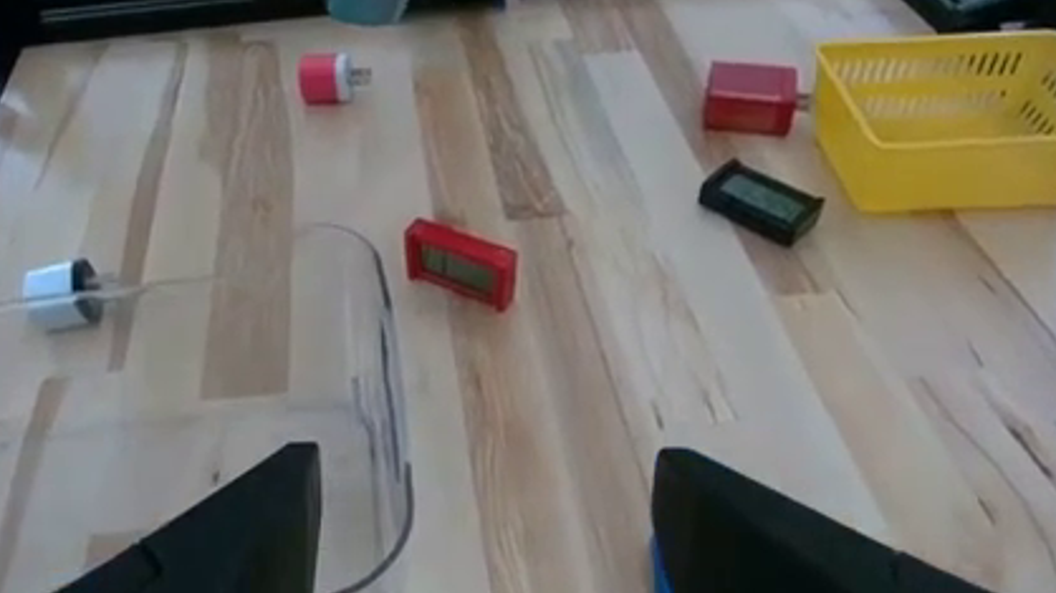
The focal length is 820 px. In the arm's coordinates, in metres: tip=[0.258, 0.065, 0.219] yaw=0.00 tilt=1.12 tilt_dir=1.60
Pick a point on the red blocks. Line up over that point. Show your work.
Red blocks: pixel (463, 261)
Spot straight below the gripper: below the image
Offset right in the image ≈ 0.005 m
Offset up in the image ≈ 0.278 m
Image right, in the arm's axes = (cos(yaw), sin(yaw)) = (cos(0.00), sin(0.00)) = (1.000, 0.000)
Image up, in the arm's axes = (-sin(yaw), cos(yaw)) = (0.000, 1.000)
Move = offset right × image right + offset up × image up = 0.005 × (1.000, 0.000) + 0.278 × (0.000, 1.000) = (0.005, 0.278) m
New position = tip + move = (0.258, 0.065) + (0.005, 0.278) = (0.263, 0.343) m
Distance to move = √(0.005² + 0.278²) = 0.278 m
Lined up before the move (within 0.02 m)? 0.278 ≥ 0.02, so no
